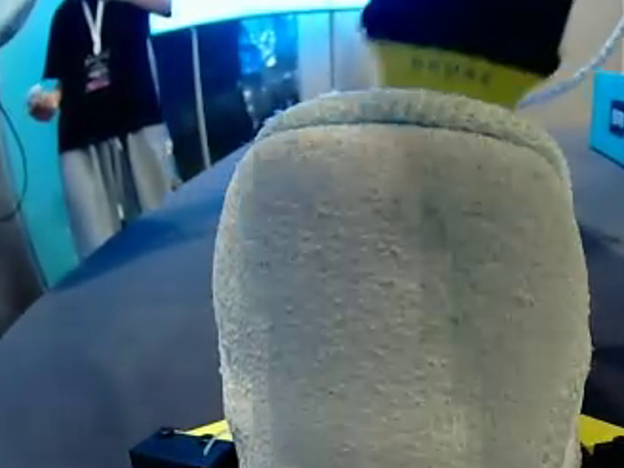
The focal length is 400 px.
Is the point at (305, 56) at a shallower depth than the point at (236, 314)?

no

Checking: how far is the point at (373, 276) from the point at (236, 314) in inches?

1

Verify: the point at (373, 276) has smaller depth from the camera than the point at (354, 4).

yes

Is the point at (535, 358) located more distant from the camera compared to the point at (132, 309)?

no

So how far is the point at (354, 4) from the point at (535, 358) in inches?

74

